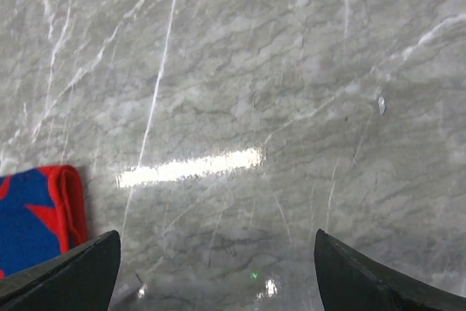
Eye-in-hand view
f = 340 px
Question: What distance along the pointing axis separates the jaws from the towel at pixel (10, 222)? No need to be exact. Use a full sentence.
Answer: Measured along the approach axis, the fingertips are short of the towel at pixel (10, 222) by 3 inches.

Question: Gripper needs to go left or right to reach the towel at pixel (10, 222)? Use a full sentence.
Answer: With respect to the fingers, the towel at pixel (10, 222) is located on the left.

